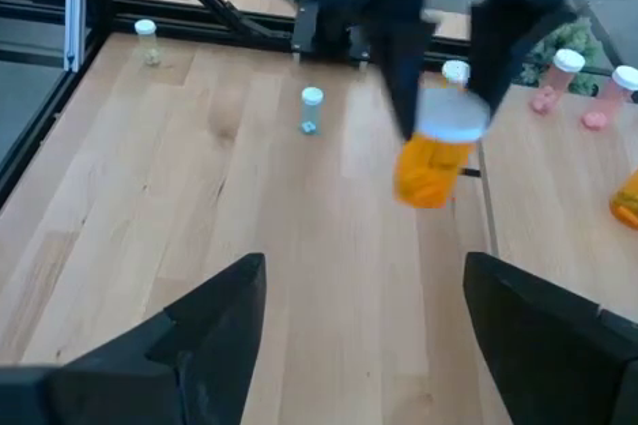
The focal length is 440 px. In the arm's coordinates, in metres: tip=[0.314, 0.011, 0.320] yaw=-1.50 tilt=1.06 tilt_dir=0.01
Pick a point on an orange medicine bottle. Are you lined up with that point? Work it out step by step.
Orange medicine bottle: at (452, 109)
Going straight down, the gripper lands: below the picture
Error right in the picture ≈ 0.067 m
Error up in the picture ≈ 0.143 m
Picture right, in the arm's axes = (cos(yaw), sin(yaw)) = (cos(-1.50), sin(-1.50)) = (0.071, -0.997)
Picture up, in the arm's axes = (-sin(yaw), cos(yaw)) = (0.997, 0.071)
Move = error right × picture right + error up × picture up = 0.067 × (0.071, -0.997) + 0.143 × (0.997, 0.071) = (0.147, -0.057) m
Target = tip + move = (0.314, 0.011) + (0.147, -0.057) = (0.461, -0.046) m
Distance to move = √(0.147² + (-0.057)²) = 0.158 m
Lined up (within 0.02 m)? 0.158 ≥ 0.02, so no
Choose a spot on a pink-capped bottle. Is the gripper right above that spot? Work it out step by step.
Pink-capped bottle: at (627, 81)
Going straight down, the gripper lands: below the picture
Error right in the picture ≈ 0.290 m
Error up in the picture ≈ 0.295 m
Picture right, in the arm's axes = (cos(yaw), sin(yaw)) = (cos(-1.50), sin(-1.50)) = (0.071, -0.997)
Picture up, in the arm's axes = (-sin(yaw), cos(yaw)) = (0.997, 0.071)
Move = error right × picture right + error up × picture up = 0.290 × (0.071, -0.997) + 0.295 × (0.997, 0.071) = (0.315, -0.268) m
Target = tip + move = (0.314, 0.011) + (0.315, -0.268) = (0.629, -0.257) m
Distance to move = √(0.315² + (-0.268)²) = 0.414 m
Lined up (within 0.02 m)? 0.414 ≥ 0.02, so no
